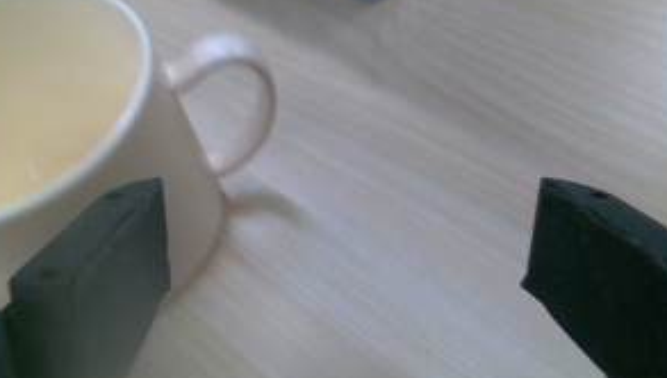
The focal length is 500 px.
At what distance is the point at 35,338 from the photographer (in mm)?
63

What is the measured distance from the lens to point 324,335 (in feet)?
0.602

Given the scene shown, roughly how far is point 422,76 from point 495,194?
0.223ft

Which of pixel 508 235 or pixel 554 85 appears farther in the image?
pixel 554 85

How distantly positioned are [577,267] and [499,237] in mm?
116

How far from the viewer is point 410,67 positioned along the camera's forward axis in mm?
242

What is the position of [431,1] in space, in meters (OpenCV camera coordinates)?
(0.052, -0.099, 0.262)

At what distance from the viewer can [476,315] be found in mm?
186

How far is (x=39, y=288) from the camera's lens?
0.061 m

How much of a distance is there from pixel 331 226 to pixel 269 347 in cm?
5.3

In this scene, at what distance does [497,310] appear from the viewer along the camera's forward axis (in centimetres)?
18.7

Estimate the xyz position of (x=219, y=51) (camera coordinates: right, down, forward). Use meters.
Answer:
(-0.036, -0.044, 0.154)

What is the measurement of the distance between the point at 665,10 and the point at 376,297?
0.211 metres

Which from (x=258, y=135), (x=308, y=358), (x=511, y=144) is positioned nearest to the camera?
(x=308, y=358)

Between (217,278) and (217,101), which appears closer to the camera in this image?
(217,278)

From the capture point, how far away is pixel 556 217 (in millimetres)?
91

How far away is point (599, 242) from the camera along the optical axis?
0.081 m

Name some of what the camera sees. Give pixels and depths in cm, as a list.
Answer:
- mug [5,117]: 16.0 cm
